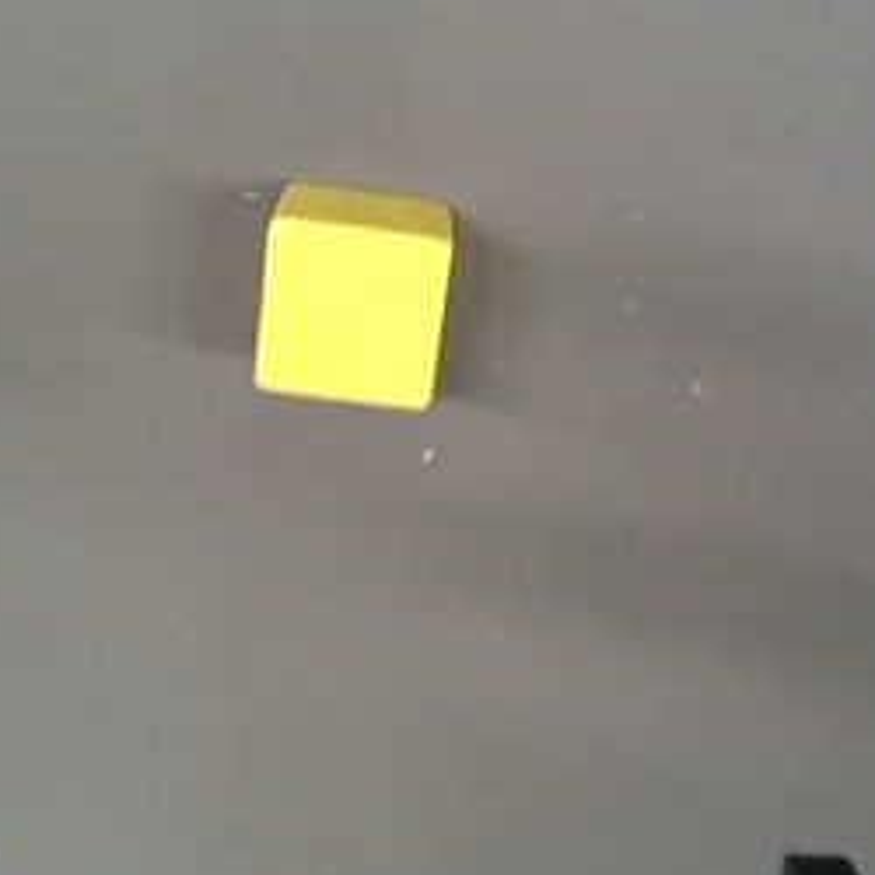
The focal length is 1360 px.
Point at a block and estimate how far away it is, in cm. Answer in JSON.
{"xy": [355, 299], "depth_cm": 36.7}
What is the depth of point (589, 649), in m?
0.461
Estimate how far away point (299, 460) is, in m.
0.437
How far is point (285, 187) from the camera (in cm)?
40.7
